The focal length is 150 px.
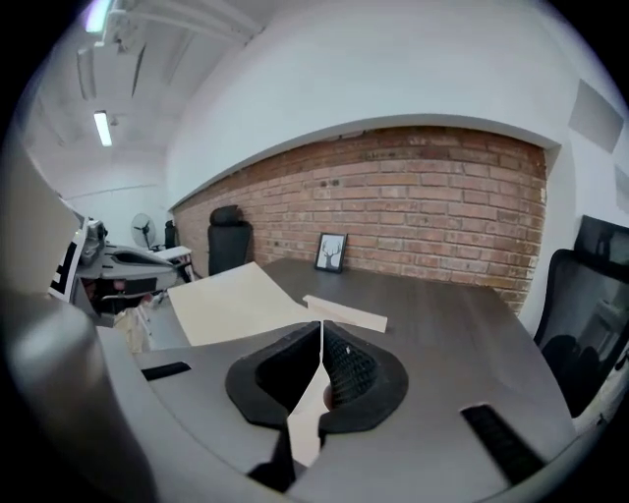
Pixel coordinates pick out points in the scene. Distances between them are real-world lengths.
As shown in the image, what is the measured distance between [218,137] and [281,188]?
0.850 meters

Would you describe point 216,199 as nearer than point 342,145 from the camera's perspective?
No

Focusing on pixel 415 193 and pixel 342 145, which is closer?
pixel 415 193

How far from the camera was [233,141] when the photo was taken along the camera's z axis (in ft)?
2.779

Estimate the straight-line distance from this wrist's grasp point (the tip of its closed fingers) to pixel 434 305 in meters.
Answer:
0.524

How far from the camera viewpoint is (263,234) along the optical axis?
3.504 feet

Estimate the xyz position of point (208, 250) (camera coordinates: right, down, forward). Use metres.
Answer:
(-1.040, -0.003, 1.187)

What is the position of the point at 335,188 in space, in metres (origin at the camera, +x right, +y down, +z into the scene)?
(0.076, -0.317, 0.719)

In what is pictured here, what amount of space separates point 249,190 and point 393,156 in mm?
1019

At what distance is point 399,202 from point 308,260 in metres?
0.599

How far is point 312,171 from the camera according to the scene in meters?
0.759

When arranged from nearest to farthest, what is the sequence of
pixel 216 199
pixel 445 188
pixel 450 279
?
pixel 445 188, pixel 450 279, pixel 216 199

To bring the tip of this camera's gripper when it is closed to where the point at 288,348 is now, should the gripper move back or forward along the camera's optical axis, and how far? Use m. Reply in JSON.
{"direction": "back", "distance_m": 0.033}

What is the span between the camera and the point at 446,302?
419mm

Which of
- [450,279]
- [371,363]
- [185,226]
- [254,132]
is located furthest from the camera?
[185,226]

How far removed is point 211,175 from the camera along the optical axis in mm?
1093

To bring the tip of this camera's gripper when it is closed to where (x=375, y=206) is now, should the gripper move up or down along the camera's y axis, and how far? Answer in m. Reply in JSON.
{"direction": "up", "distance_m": 0.254}

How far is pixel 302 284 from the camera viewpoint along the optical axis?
62.8 cm

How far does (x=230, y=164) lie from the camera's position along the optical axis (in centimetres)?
91.1

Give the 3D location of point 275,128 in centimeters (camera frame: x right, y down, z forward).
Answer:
(-24.3, -66.0, 64.8)

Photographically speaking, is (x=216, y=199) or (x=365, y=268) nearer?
(x=365, y=268)

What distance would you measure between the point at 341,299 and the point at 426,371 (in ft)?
1.115

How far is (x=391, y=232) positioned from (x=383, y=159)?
332 millimetres

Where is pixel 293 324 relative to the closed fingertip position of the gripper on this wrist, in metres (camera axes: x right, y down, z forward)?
(-0.073, 0.165, 0.296)

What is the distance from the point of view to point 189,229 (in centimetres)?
214.6

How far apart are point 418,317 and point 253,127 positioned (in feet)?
4.140

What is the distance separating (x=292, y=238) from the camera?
93.6 cm
